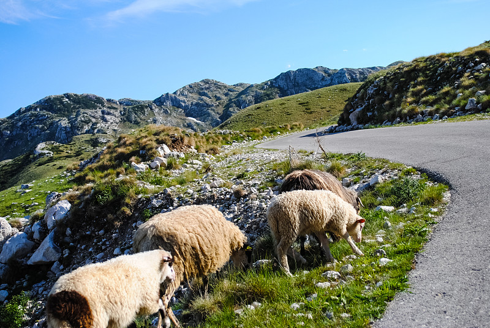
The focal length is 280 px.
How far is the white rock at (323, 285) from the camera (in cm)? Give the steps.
Endpoints: (315, 285), (330, 284)
Physical size ≈ 25.4 cm
Size in pixels = √((330 − 315)² + (285 − 284)²) = 15 px
Distance = focal length × physical size ÷ size in pixels = 280 × 25.4 ÷ 15 = 474.1 cm
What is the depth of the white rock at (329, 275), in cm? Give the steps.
Endpoints: (322, 273), (340, 276)
Physical size ≈ 31.3 cm
Size in pixels = √((340 − 322)² + (276 − 273)²) = 18 px
Distance = focal length × physical size ÷ size in pixels = 280 × 31.3 ÷ 18 = 486.9 cm
